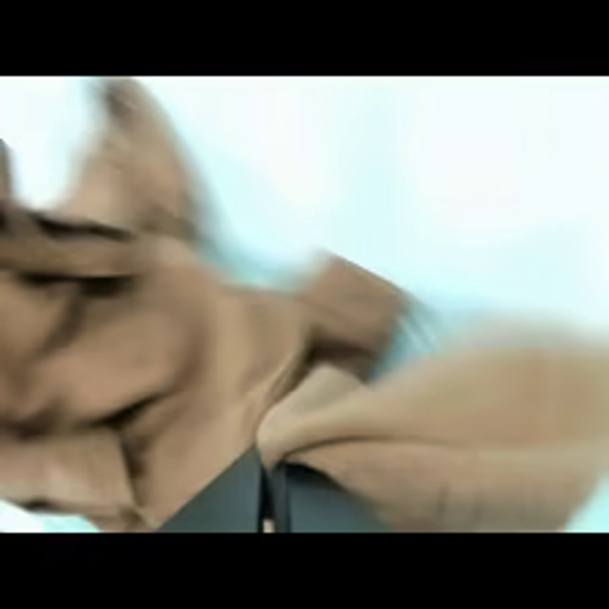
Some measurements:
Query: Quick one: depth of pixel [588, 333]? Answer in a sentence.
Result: I'd estimate 213 millimeters.
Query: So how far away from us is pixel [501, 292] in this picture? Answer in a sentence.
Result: I'd say 232 millimeters.
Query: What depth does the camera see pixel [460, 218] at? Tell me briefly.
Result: 233 millimeters from the camera.
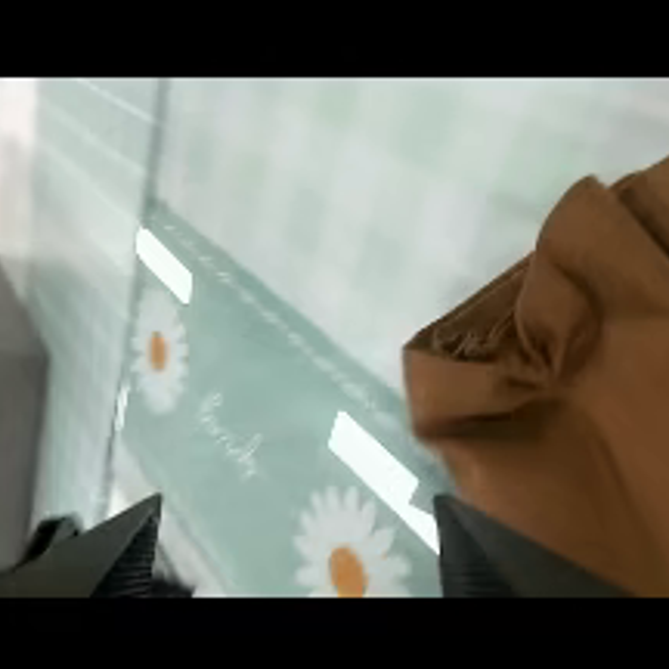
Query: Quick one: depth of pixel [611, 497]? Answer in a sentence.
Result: I'd estimate 300 millimeters.
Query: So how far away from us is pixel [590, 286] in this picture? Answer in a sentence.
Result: I'd say 299 millimeters.
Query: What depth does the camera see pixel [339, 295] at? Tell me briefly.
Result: 450 millimeters from the camera.
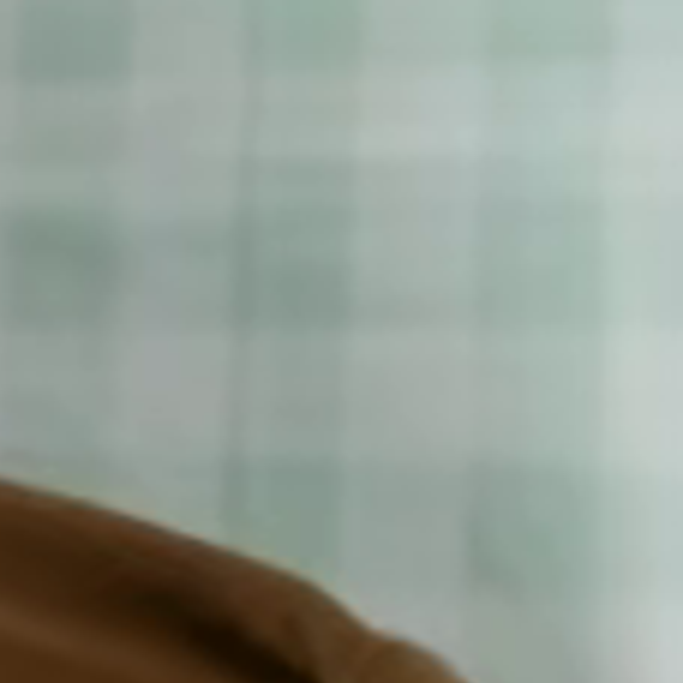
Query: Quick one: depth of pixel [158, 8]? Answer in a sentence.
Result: I'd estimate 478 millimeters.
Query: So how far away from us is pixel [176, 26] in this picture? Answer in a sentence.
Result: I'd say 475 millimeters.
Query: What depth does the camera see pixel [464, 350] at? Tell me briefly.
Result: 431 millimeters from the camera.
